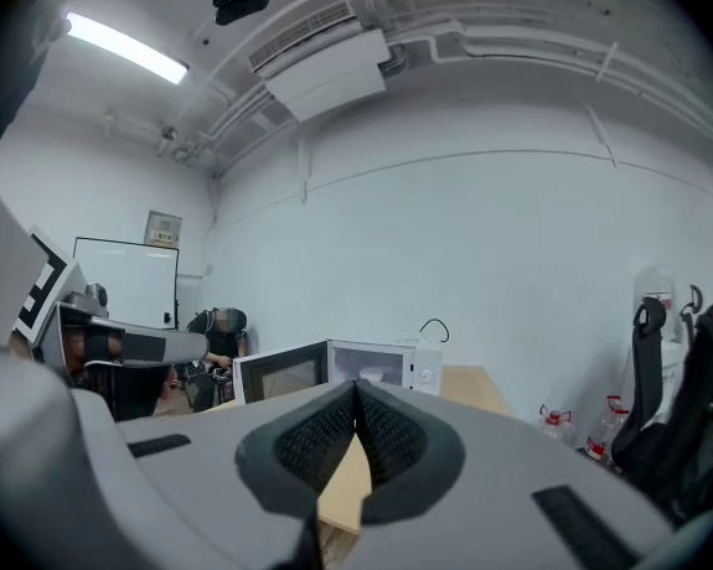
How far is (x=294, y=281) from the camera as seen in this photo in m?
1.460

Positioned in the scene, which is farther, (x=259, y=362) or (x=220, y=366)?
(x=220, y=366)

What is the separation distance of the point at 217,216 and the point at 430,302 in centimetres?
276.9

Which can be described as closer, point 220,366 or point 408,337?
point 408,337

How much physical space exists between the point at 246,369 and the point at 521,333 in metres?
1.255

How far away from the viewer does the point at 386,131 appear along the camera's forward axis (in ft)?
4.070

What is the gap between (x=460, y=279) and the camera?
0.982m

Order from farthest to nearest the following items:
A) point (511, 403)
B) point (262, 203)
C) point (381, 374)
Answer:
point (262, 203)
point (511, 403)
point (381, 374)

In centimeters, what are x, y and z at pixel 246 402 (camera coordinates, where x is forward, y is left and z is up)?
(38.8, 28.0, -29.5)

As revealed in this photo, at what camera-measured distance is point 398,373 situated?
59.6cm

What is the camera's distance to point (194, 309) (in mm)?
1930

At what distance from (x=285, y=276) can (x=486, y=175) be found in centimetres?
163.4

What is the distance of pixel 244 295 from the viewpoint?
172.4cm

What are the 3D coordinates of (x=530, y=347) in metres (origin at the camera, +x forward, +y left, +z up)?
(0.784, -0.964, -0.347)

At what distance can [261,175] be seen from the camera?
1.800 m

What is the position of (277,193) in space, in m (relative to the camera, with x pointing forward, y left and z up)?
(1.646, 0.772, 0.887)

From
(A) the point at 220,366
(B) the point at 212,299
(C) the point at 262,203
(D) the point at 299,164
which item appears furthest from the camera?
(B) the point at 212,299

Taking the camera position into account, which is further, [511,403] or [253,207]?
[253,207]

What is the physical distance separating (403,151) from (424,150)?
15.2 centimetres

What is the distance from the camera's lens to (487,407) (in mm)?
502

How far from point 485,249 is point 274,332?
1.677 metres

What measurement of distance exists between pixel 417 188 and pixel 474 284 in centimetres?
70.1

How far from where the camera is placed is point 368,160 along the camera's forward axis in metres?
1.281
